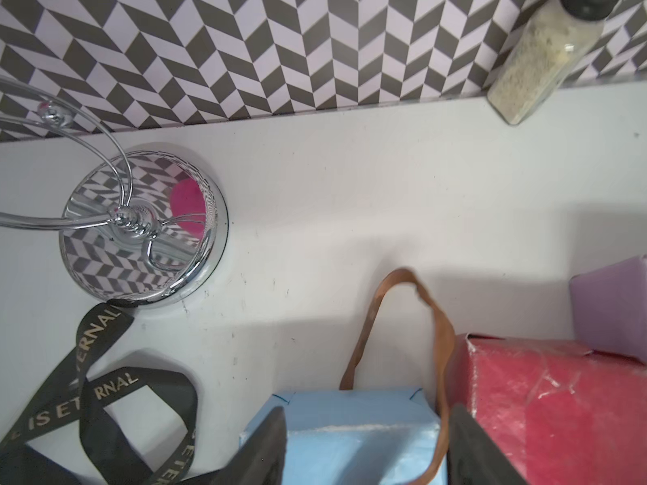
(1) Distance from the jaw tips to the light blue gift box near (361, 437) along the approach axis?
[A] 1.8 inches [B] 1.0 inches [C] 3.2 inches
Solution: [A]
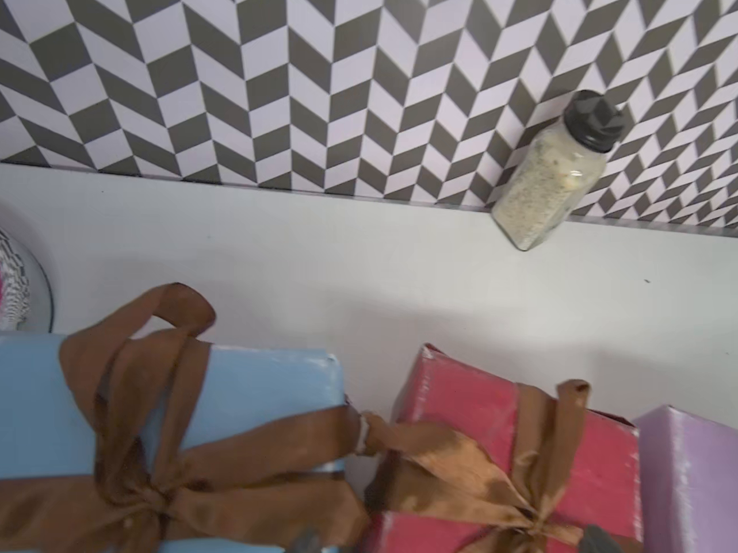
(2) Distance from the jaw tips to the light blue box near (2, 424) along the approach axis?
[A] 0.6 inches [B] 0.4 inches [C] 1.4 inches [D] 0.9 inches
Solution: [C]
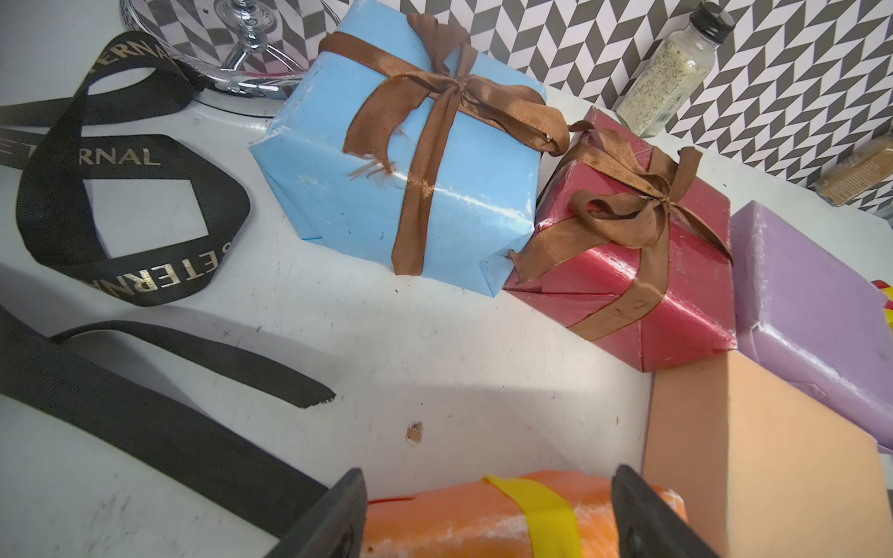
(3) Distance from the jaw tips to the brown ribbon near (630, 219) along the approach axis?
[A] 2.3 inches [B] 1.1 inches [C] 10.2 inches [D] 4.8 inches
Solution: [D]
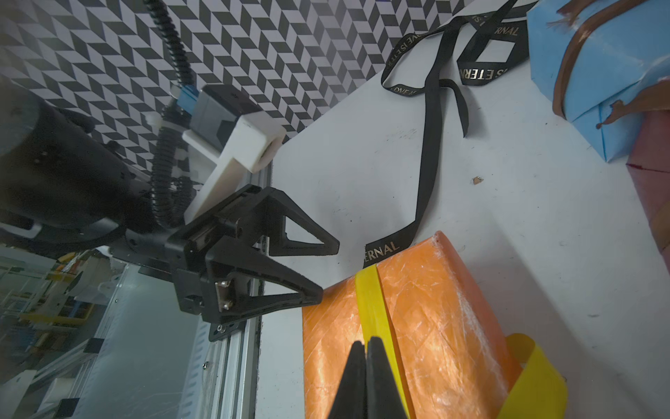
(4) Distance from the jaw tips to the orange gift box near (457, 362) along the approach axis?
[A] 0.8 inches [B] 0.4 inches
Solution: [A]
